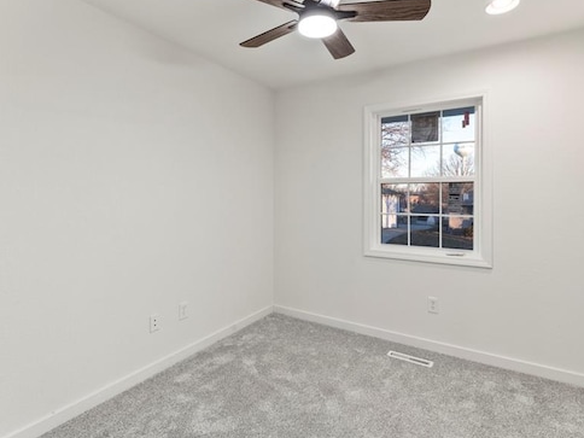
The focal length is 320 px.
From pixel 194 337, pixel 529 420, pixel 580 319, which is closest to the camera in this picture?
pixel 529 420

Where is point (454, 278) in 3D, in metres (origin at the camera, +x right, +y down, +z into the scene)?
(1.36, 0.49, 2.64)

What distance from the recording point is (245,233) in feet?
10.9

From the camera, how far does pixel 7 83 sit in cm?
174

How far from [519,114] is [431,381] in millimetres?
2067

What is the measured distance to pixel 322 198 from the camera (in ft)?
10.9

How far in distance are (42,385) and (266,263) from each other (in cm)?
207

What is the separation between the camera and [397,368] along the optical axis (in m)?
2.46

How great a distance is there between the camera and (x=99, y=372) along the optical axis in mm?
2167

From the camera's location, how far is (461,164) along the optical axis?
2.71m

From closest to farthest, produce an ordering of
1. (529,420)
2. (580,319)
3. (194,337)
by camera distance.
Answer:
(529,420)
(580,319)
(194,337)

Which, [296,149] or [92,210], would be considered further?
[296,149]

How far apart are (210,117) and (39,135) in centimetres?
129

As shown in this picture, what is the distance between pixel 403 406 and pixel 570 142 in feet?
6.94

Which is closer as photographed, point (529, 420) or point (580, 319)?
point (529, 420)

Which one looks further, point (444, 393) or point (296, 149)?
point (296, 149)

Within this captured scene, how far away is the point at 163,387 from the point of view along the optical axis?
229 cm

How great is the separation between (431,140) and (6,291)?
3.13 meters

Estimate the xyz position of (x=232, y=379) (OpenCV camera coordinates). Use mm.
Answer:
(-418, 1142, 2361)

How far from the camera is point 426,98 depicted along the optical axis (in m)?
2.70

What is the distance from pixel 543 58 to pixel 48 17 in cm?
319

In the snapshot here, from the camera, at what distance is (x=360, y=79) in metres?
3.03

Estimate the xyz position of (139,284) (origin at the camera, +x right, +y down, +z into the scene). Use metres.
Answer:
(-1.08, 0.46, 2.40)
